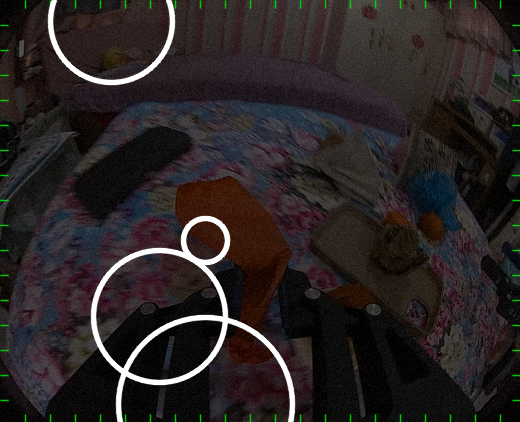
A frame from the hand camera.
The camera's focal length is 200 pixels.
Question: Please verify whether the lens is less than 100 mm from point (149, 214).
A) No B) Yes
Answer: A

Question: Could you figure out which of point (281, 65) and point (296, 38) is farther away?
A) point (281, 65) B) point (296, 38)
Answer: B

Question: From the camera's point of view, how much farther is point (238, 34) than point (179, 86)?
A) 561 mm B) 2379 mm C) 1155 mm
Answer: C

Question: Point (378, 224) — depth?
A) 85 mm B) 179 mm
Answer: B

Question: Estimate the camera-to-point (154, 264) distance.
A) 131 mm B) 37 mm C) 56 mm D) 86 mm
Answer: A

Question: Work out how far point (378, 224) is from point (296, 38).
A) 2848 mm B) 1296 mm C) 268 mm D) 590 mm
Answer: A

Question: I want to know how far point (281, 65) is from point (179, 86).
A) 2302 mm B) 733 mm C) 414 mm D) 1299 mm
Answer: B

